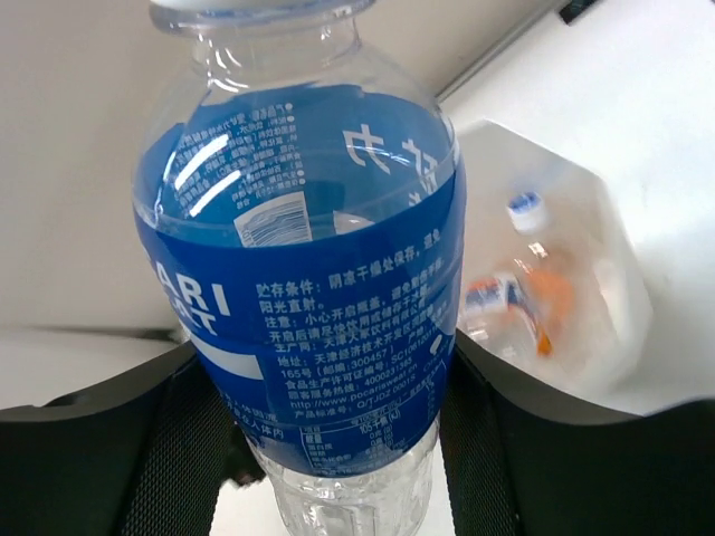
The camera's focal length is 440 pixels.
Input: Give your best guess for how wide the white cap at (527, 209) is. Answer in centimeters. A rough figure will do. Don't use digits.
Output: Three centimetres.
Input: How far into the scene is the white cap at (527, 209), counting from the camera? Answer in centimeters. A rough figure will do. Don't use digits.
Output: Thirty-seven centimetres.
